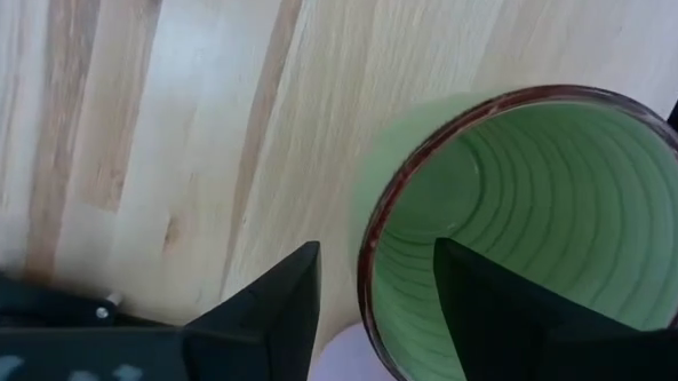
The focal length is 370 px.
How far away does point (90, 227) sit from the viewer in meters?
0.332

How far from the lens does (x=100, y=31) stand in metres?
0.295

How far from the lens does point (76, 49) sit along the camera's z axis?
0.297 m

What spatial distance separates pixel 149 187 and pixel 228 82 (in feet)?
0.380

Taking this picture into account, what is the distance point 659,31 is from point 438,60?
20.2cm

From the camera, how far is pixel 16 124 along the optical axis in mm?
306

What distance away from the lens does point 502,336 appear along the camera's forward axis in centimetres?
6.9

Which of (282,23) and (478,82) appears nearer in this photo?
(282,23)

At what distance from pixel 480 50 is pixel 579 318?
12.06 inches

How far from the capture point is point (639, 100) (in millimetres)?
339

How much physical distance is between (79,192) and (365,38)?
0.281 meters

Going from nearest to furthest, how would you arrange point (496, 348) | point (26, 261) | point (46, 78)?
point (496, 348) < point (46, 78) < point (26, 261)

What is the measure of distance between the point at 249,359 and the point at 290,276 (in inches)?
1.22

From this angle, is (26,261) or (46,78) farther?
(26,261)

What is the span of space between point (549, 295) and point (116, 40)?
34.6cm

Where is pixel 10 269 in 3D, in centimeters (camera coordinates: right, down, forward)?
(-29.8, 7.2, 33.6)

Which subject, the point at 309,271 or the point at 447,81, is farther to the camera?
the point at 447,81

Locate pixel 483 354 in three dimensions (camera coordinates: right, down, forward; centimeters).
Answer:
(3.1, 3.5, 7.8)

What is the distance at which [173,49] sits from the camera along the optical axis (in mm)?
302

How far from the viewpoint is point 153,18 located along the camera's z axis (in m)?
0.296

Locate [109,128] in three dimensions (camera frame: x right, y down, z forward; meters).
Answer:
(-0.194, -0.052, 0.313)

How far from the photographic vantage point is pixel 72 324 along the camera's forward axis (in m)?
0.327

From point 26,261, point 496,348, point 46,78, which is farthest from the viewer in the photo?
point 26,261
